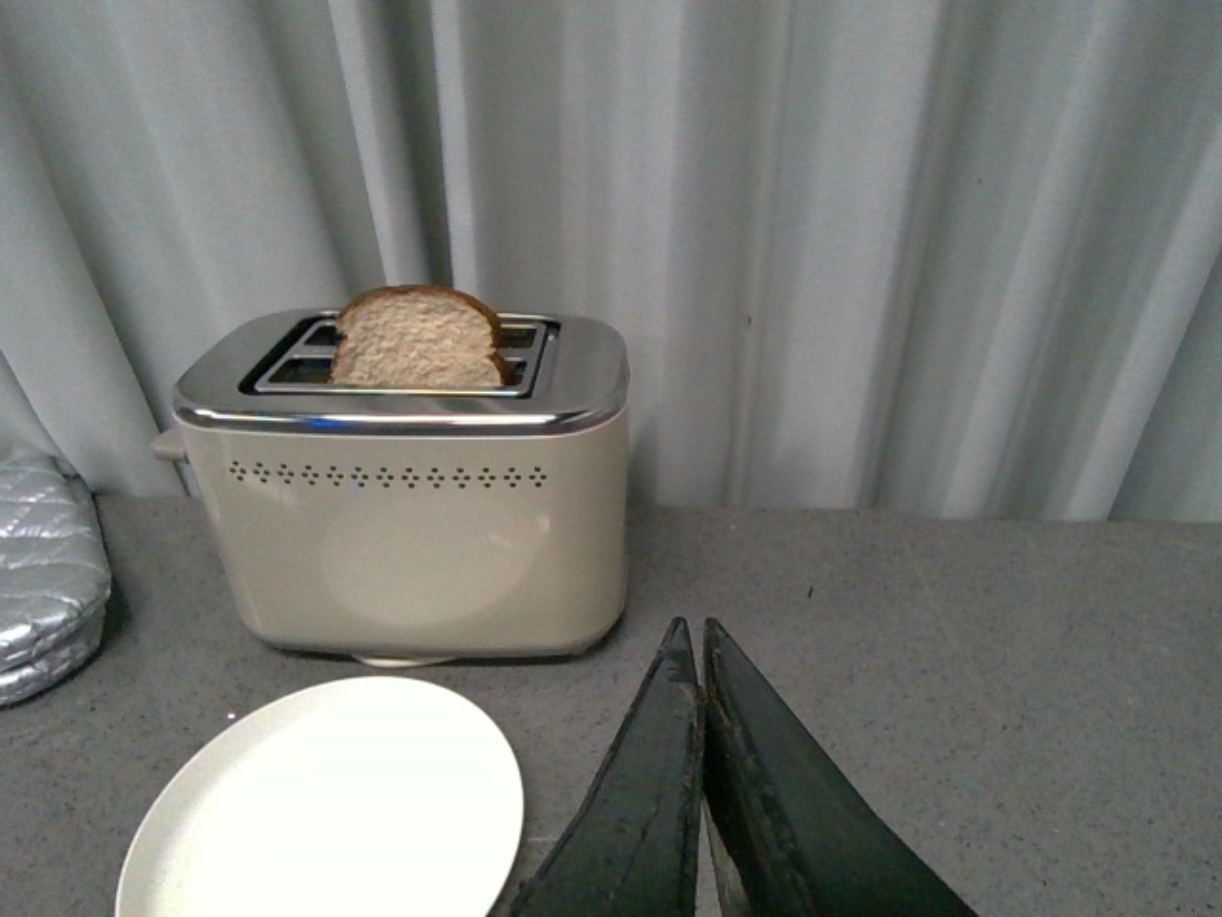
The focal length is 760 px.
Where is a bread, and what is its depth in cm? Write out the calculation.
Pixel: (405, 335)
Edges: (338, 338), (497, 338)
Span in the image = 497 - 338 = 159 px
Actual span ≈ 9.2 cm
Depth = focal length × actual span / span in the image = 760 × 9.2 / 159 = 44.0 cm
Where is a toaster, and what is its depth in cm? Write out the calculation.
Pixel: (396, 524)
Edges: (199, 485), (624, 491)
Span in the image = √((624 - 199)² + (491 - 485)²) = 425 px
Actual span ≈ 23.8 cm
Depth = focal length × actual span / span in the image = 760 × 23.8 / 425 = 42.6 cm
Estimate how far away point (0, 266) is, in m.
0.54
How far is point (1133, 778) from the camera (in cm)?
41.5
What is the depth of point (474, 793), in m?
0.40
